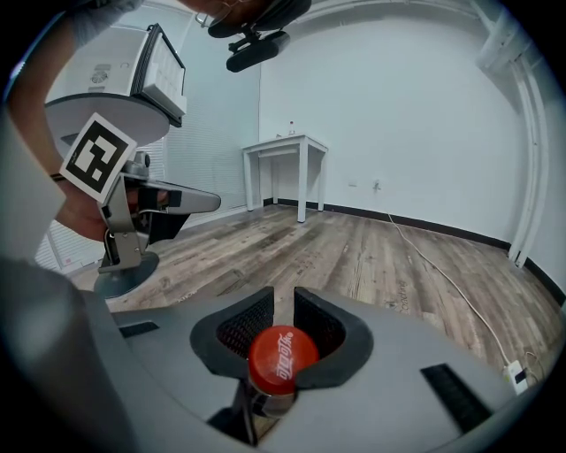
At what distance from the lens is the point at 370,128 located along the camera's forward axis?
1054 mm

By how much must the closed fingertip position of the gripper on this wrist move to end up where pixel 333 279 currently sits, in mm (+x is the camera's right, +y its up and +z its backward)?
(212, -192, -413)

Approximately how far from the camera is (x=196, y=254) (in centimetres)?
66.7

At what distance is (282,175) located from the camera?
1.831m

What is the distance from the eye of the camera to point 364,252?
70.3 centimetres

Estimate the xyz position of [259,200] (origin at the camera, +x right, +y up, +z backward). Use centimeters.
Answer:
(-35.4, 28.7, -179.9)

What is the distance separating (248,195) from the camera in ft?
5.144

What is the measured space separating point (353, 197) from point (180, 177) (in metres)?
1.724

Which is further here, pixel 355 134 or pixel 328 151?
pixel 328 151

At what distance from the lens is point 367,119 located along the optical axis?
1039 millimetres

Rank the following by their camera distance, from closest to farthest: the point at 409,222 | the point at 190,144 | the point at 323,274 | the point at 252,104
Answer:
the point at 323,274
the point at 190,144
the point at 409,222
the point at 252,104

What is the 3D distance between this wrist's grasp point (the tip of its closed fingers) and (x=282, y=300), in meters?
0.386

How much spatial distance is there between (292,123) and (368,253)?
1.378m

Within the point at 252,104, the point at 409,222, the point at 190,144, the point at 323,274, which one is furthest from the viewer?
the point at 252,104

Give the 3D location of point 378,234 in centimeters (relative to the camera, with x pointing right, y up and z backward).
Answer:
(74.2, -10.9, -92.8)

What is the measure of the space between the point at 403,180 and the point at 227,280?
5.371 feet

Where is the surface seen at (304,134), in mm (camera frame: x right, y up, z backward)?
(150, 672, -927)

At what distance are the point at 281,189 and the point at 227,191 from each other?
797 mm

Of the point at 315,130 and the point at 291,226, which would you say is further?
the point at 315,130

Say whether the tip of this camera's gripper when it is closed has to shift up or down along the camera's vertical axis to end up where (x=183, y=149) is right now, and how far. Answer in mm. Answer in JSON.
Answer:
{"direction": "up", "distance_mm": 676}

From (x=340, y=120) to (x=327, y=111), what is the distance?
20.3 centimetres

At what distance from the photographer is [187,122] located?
33.32 inches

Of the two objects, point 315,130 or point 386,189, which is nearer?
point 386,189

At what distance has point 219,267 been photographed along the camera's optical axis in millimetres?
577

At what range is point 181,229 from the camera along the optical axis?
1000mm

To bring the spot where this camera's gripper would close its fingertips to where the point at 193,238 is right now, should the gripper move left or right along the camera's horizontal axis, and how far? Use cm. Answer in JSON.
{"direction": "left", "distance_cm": 66.3}

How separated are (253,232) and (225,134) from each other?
1.079m
